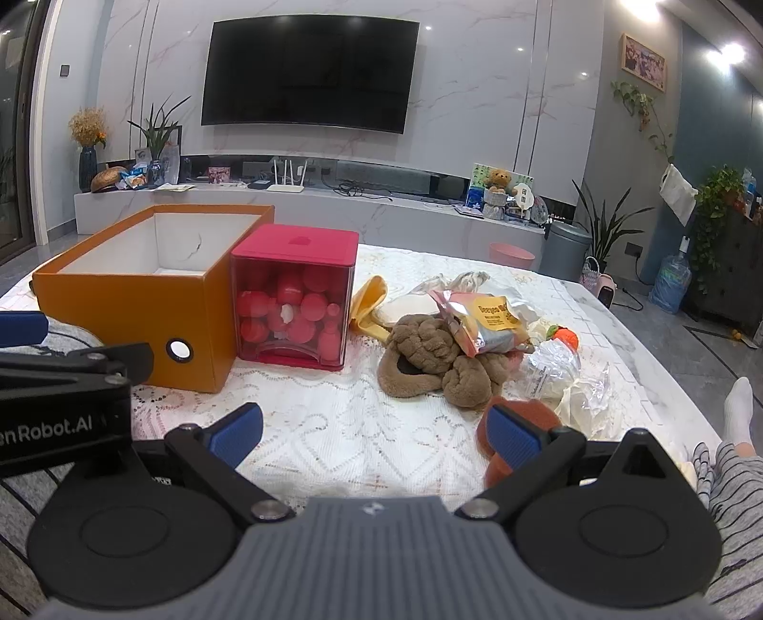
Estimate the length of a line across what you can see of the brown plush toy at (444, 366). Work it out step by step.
Actual size ≈ 13.0 cm
Edges: (387, 347), (502, 385)
Size in the image = √((502 − 387)² + (385 − 347)²) = 121 px
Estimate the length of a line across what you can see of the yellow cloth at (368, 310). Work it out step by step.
Actual size ≈ 6.8 cm
Edges: (367, 281), (370, 335)
Size in the image = √((370 − 367)² + (335 − 281)²) = 54 px
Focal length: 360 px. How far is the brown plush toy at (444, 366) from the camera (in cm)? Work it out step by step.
Distance from the camera = focal length × actual size ÷ size in the image = 360 × 13.0 ÷ 121 = 38.7 cm
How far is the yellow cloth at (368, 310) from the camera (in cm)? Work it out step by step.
Distance from the camera = focal length × actual size ÷ size in the image = 360 × 6.8 ÷ 54 = 45.3 cm
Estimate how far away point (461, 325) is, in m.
0.342
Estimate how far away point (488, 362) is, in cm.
34.5
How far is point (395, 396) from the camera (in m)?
0.346
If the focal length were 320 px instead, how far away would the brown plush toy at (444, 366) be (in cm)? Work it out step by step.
Distance from the camera = focal length × actual size ÷ size in the image = 320 × 13.0 ÷ 121 = 34.4 cm
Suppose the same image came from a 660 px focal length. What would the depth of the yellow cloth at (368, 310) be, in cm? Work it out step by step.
Distance from the camera = focal length × actual size ÷ size in the image = 660 × 6.8 ÷ 54 = 83.1 cm
